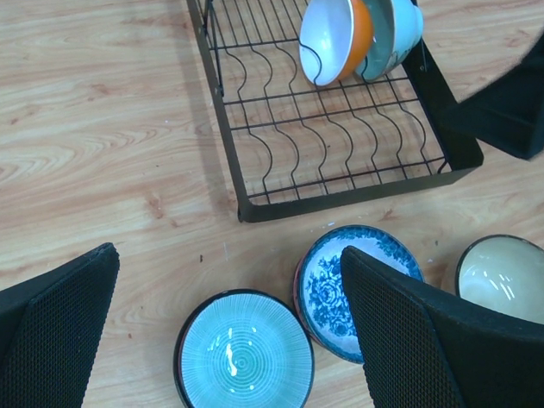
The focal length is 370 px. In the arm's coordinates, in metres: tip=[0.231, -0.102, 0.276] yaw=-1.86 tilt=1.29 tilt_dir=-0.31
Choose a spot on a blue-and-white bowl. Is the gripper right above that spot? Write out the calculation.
Blue-and-white bowl: pixel (323, 309)
Spot straight below the gripper: (211, 314)
Error right in the picture: about 0.108 m
Error up in the picture: about 0.012 m
Picture right, in the arm's axes = (cos(yaw), sin(yaw)) = (cos(-1.86), sin(-1.86)) = (-0.285, -0.958)
Picture up, in the arm's axes = (-sin(yaw), cos(yaw)) = (0.958, -0.285)
Move = error right * picture right + error up * picture up = 0.108 * (-0.285, -0.958) + 0.012 * (0.958, -0.285) = (-0.019, -0.107) m
New position = tip + move = (0.231, -0.102) + (-0.019, -0.107) = (0.212, -0.209) m
Distance to move = sqrt((-0.019)^2 + (-0.107)^2) = 0.109 m
Lined up (within 0.02 m)? 0.109 >= 0.02, so no
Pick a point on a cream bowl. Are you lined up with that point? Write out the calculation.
Cream bowl: pixel (511, 279)
Spot straight below the gripper: (211, 314)
Error right in the picture: about 0.330 m
Error up in the picture: about 0.053 m
Picture right, in the arm's axes = (cos(yaw), sin(yaw)) = (cos(-1.86), sin(-1.86)) = (-0.285, -0.958)
Picture up, in the arm's axes = (-sin(yaw), cos(yaw)) = (0.958, -0.285)
Move = error right * picture right + error up * picture up = 0.330 * (-0.285, -0.958) + 0.053 * (0.958, -0.285) = (-0.043, -0.331) m
New position = tip + move = (0.231, -0.102) + (-0.043, -0.331) = (0.188, -0.433) m
Distance to move = sqrt((-0.043)^2 + (-0.331)^2) = 0.334 m
Lined up (within 0.02 m)? 0.334 >= 0.02, so no
